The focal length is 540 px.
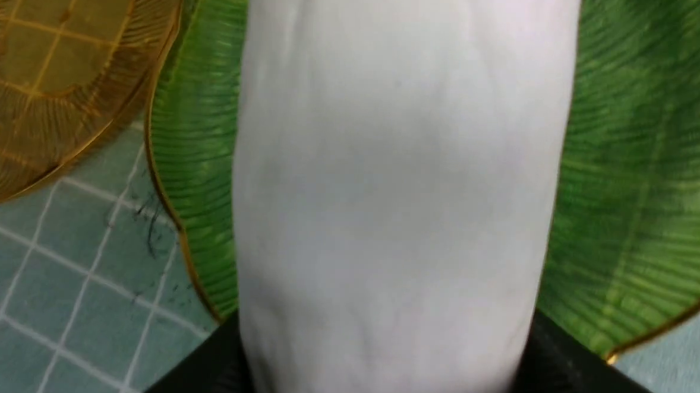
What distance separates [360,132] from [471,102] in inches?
0.62

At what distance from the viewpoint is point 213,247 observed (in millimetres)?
228

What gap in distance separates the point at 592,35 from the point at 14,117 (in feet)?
1.058

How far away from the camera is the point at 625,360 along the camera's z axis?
189 mm

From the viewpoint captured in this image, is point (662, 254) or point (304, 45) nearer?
point (304, 45)

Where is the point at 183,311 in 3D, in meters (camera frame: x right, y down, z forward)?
(-0.079, 0.055, 0.259)

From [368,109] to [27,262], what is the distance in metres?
0.297

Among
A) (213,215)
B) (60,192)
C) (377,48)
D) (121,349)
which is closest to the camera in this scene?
(377,48)

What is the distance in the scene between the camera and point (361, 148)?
0.247ft

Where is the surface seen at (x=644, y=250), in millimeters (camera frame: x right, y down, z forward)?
(99, 18, 180)

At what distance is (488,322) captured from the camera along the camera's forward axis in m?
0.084

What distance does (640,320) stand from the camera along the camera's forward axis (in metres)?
0.165

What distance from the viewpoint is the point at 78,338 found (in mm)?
280

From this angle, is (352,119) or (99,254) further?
(99,254)

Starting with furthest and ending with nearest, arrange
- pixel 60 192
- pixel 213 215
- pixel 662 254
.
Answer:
pixel 60 192 > pixel 213 215 > pixel 662 254

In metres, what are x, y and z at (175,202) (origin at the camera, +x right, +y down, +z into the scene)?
(-0.074, 0.003, 0.231)

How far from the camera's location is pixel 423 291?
7.9 cm

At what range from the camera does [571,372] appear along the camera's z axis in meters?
0.084

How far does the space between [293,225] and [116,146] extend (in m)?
0.252

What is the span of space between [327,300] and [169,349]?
20.3 cm

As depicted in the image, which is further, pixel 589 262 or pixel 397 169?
pixel 589 262

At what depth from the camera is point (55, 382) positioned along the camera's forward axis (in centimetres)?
27.8

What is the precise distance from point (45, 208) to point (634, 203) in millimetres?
298
